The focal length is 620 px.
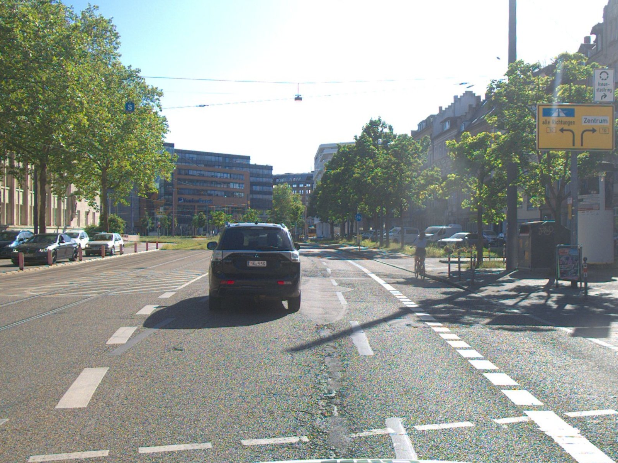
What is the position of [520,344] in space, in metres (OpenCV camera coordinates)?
(2.96, 1.50, 8.59)

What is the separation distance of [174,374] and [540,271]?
1845cm

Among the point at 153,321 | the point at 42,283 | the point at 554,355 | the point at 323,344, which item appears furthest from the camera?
the point at 42,283

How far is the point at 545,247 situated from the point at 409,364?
17.1 m

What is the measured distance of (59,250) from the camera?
31.6m

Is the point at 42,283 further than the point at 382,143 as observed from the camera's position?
No

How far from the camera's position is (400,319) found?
37.3 feet

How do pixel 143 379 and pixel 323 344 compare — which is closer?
pixel 143 379

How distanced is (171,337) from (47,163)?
35775mm

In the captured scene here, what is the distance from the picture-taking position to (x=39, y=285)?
1884 cm

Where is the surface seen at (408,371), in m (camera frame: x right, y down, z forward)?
(1.12, 1.50, 6.95)

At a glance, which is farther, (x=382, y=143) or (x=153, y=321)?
(x=382, y=143)

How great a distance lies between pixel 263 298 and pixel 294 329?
1342 millimetres

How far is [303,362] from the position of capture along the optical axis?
7.43 metres

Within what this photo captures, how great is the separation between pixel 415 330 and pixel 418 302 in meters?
4.51

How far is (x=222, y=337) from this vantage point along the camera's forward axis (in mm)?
9297

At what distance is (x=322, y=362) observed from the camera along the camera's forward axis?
753 centimetres

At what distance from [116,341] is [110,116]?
35.8 meters

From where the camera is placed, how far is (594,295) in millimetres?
15273

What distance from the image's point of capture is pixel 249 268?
11.1 metres

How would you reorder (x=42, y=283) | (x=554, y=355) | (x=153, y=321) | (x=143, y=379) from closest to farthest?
(x=143, y=379), (x=554, y=355), (x=153, y=321), (x=42, y=283)

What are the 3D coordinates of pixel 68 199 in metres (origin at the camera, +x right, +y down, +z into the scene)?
(-29.97, -3.80, 79.42)

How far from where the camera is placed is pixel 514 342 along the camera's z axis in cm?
878
